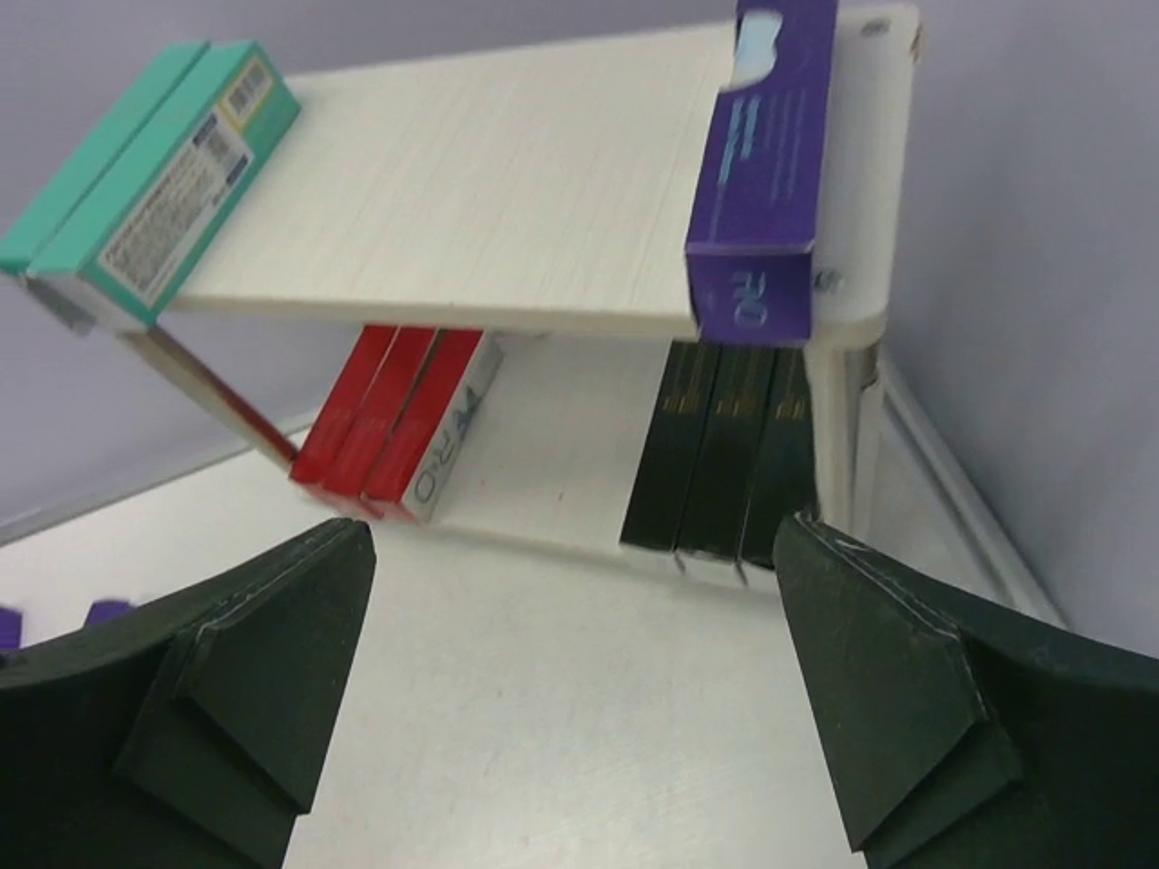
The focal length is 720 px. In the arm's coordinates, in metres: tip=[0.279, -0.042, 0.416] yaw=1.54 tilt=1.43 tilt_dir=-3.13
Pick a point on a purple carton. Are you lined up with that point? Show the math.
Purple carton: at (761, 163)
Spot straight below the gripper: (739, 764)
Gap right in the picture ≈ 0.058 m
Gap up in the picture ≈ 0.134 m
Picture right, in the arm's axes = (cos(yaw), sin(yaw)) = (cos(1.54), sin(1.54)) = (0.031, 1.000)
Picture up, in the arm's axes = (-sin(yaw), cos(yaw)) = (-1.000, 0.031)
Move = gap right × picture right + gap up × picture up = 0.058 × (0.031, 1.000) + 0.134 × (-1.000, 0.031) = (-0.132, 0.062) m
Target = tip + move = (0.279, -0.042) + (-0.132, 0.062) = (0.147, 0.020) m
Length of the move = √((-0.132)² + 0.062²) = 0.146 m
Lined up (within 0.02 m)? 0.146 ≥ 0.02, so no
